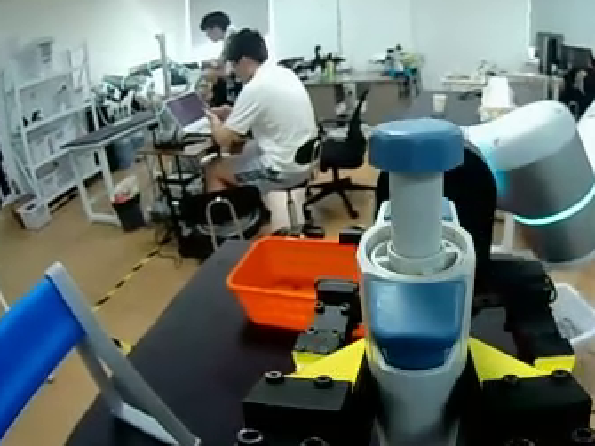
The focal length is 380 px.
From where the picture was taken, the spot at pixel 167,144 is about 2.1 meters away.
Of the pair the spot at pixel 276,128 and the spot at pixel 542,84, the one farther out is the spot at pixel 542,84.
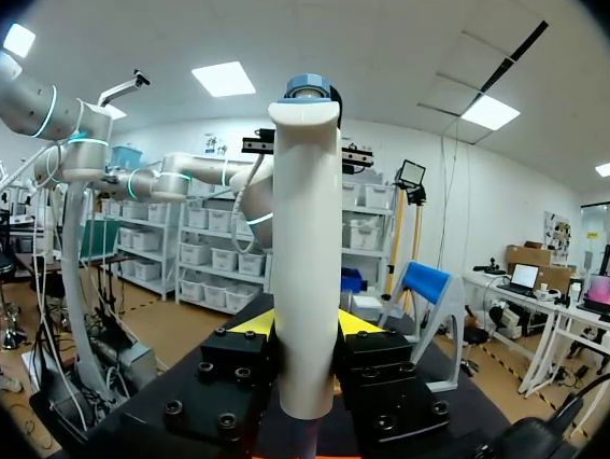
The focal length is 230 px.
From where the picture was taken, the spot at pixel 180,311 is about 2.2 meters away.
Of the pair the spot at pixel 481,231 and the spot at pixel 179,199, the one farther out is the spot at pixel 481,231.
